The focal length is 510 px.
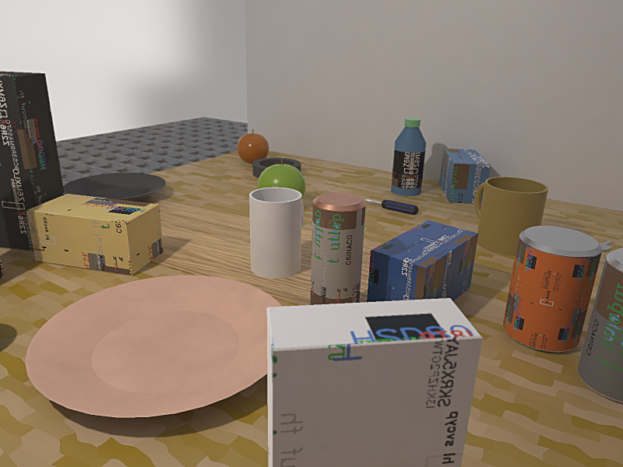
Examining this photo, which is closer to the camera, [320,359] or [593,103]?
[320,359]

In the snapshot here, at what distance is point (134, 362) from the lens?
18.55 inches

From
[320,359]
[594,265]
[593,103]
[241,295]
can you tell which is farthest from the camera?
[593,103]

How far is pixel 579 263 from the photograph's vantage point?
1.536 feet

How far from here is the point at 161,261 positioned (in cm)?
68.3

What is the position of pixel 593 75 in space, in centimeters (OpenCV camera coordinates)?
(49.2, -27.5, 89.5)

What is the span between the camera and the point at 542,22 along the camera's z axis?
914 mm

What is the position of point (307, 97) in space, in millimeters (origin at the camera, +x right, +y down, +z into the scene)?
(-8, -324, 1224)

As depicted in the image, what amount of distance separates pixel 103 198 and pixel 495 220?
1.787 feet

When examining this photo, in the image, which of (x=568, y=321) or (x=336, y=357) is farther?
(x=568, y=321)

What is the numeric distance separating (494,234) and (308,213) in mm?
305

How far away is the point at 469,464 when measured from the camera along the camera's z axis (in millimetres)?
374

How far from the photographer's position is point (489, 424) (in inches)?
16.24

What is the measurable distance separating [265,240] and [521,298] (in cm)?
29.4

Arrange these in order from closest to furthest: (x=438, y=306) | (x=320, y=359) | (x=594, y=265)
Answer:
(x=320, y=359)
(x=438, y=306)
(x=594, y=265)

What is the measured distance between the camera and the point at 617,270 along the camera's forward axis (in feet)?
1.359

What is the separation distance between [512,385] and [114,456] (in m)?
0.335

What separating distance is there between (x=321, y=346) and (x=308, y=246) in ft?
1.726

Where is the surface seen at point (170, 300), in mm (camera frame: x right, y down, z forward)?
(-156, 75, 569)

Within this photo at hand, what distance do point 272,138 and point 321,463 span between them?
1136mm

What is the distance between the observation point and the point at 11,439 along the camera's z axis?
385 millimetres

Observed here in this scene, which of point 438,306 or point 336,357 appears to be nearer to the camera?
point 336,357

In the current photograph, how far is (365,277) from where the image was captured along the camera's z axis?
65.2 centimetres
